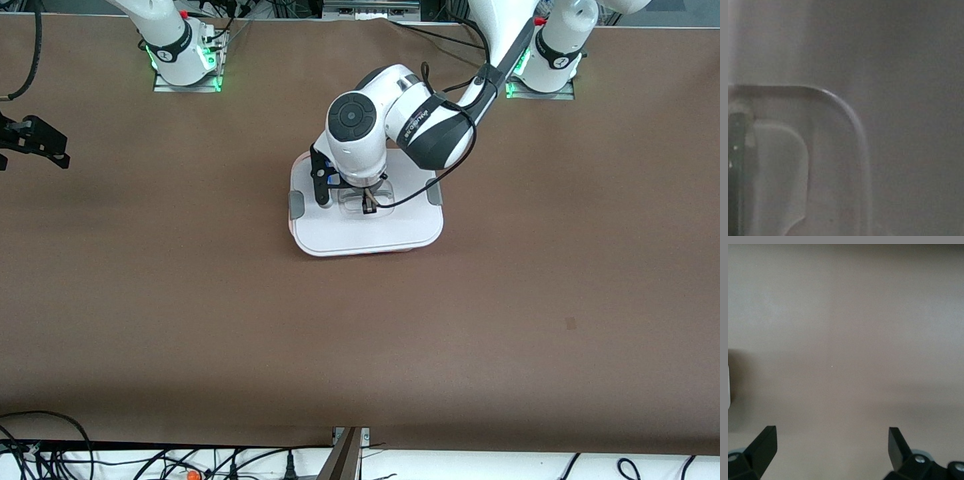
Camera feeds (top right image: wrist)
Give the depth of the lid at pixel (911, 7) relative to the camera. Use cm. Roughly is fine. 17
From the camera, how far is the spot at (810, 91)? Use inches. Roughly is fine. 7
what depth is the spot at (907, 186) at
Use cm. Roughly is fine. 19
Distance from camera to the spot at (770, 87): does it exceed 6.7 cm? yes
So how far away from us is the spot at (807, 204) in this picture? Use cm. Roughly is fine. 18
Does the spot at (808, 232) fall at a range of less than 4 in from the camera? no
